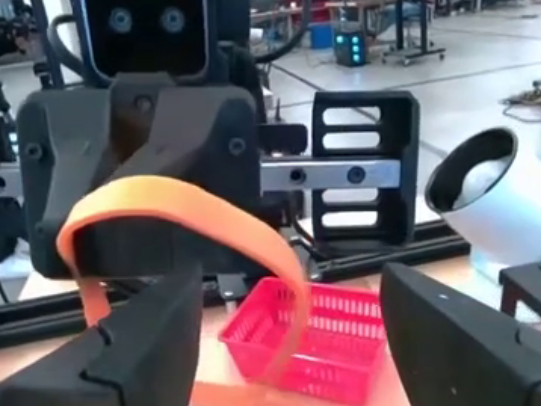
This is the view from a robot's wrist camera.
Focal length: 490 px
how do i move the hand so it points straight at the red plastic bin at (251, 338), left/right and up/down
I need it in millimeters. Lining up the fingers on the red plastic bin means moving them 11 mm left and 251 mm down.
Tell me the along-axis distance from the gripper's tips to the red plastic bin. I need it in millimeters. The forward distance from the fingertips along the gripper's pointing direction to the red plastic bin is 323 mm.
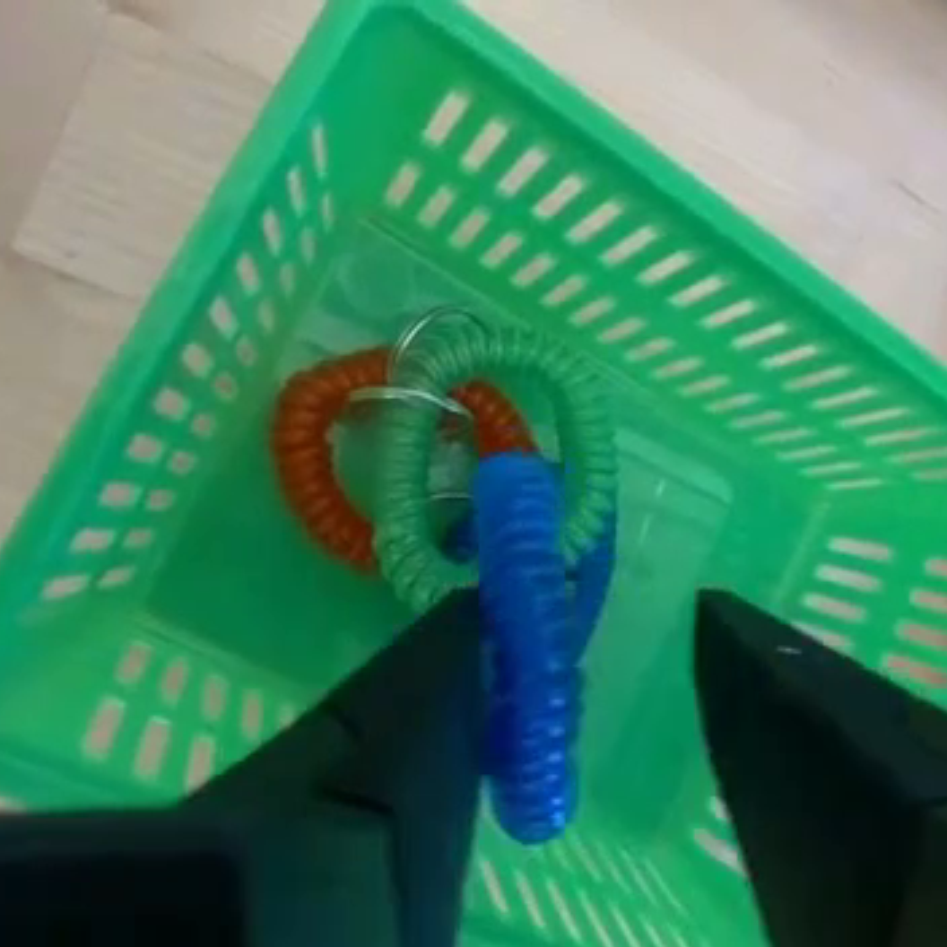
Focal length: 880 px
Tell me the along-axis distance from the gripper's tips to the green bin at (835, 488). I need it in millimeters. The forward distance from the fingertips along the gripper's pointing direction to the green bin is 84 mm.
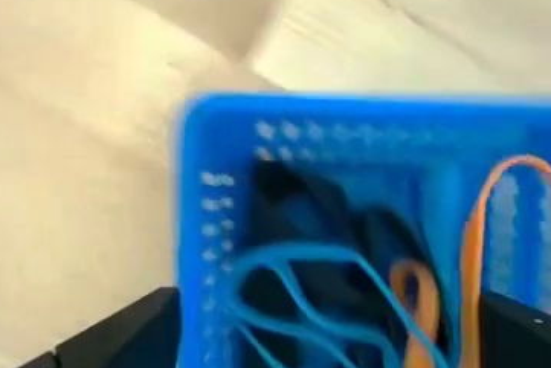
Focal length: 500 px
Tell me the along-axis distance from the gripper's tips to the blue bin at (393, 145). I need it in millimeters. The forward distance from the fingertips along the gripper's pointing direction to the blue bin is 53 mm.
